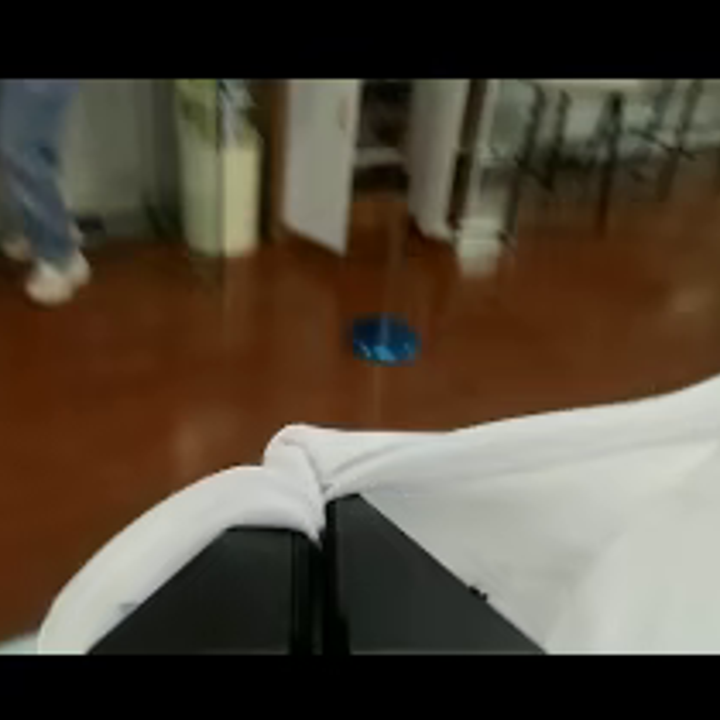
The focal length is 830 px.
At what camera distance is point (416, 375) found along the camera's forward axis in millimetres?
2104

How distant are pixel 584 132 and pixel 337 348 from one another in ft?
4.970

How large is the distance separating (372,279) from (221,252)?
0.466m

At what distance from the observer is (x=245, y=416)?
189.5 cm

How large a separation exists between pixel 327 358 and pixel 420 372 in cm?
24.0

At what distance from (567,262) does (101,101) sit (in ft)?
4.959

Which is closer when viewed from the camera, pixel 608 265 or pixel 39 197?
pixel 39 197

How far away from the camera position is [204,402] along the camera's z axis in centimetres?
192.2

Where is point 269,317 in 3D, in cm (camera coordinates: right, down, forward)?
(-24.9, -11.8, 225.6)

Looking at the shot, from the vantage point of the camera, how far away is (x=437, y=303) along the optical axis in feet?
7.894

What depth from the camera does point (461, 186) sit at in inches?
108.42

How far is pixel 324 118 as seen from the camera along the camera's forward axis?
7.621ft

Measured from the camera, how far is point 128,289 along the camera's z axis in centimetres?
229.5

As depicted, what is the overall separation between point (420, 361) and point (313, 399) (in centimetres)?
33.3

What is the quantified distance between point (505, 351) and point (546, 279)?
1.550ft

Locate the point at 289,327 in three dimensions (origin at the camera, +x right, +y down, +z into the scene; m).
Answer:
(-0.190, -0.088, 2.225)

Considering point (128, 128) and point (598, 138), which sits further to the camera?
point (598, 138)

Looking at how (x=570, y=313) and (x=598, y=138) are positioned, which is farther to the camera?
(x=598, y=138)

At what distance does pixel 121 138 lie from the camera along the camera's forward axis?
236.5 cm

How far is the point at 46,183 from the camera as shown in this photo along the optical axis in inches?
83.12

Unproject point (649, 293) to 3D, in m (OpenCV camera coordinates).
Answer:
(0.900, -0.208, 2.604)
